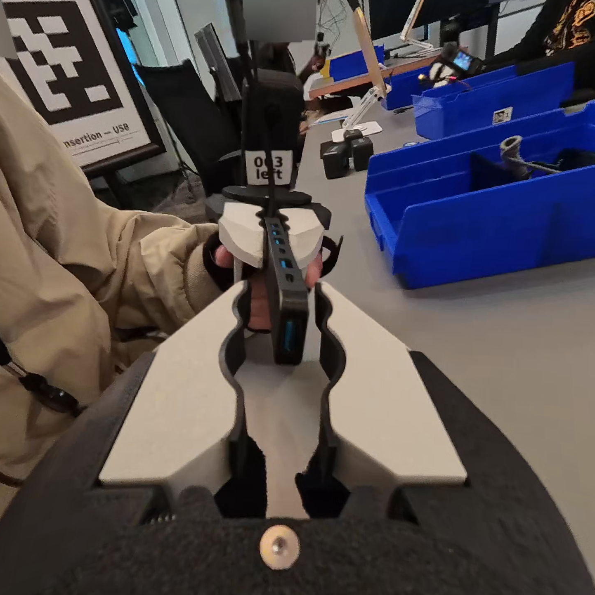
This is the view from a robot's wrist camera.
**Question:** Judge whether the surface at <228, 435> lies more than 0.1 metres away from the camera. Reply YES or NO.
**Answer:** NO

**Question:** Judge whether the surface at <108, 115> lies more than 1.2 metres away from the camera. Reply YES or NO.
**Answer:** NO

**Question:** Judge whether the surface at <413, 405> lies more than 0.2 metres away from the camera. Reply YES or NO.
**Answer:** NO

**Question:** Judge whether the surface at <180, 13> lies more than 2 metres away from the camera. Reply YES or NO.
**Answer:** YES

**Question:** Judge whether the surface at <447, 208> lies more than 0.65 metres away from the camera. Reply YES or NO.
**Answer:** NO

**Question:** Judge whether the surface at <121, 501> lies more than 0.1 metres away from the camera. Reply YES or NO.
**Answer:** NO

